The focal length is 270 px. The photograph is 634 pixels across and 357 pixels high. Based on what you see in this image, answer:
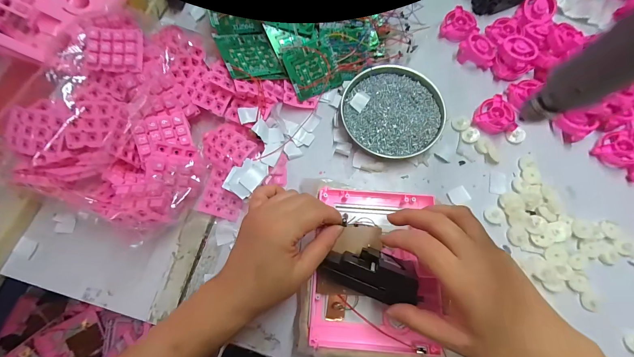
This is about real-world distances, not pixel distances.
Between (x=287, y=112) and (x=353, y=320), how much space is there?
276 mm

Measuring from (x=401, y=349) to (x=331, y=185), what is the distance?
188mm

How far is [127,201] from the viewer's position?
0.286 meters

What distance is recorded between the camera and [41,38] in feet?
1.188

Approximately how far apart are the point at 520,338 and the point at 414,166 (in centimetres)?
22.3

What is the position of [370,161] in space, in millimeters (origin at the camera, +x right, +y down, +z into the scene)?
(72, -23, 366)

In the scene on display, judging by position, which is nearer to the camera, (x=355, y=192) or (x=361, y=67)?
(x=355, y=192)

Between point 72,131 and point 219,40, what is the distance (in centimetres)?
19.9

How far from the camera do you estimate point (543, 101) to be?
7.48 inches

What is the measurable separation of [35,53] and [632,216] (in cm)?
79.3

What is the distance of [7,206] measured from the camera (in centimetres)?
33.2

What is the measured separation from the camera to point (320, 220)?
0.789 ft

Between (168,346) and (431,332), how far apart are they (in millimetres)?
209

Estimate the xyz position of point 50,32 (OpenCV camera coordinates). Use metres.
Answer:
(-0.357, -0.195, 0.364)

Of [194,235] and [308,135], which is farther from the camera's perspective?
[308,135]

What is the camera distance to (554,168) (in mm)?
364

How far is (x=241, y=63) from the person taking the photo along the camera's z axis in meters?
0.351

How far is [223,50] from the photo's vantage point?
0.351 metres

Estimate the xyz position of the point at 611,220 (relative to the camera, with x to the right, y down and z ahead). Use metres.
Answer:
(0.371, 0.053, 0.342)

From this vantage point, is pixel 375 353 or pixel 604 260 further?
pixel 604 260

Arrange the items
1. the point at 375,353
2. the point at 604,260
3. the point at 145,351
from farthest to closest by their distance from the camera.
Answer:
the point at 604,260, the point at 375,353, the point at 145,351

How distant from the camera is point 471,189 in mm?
356

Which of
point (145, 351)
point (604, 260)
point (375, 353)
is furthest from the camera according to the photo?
point (604, 260)
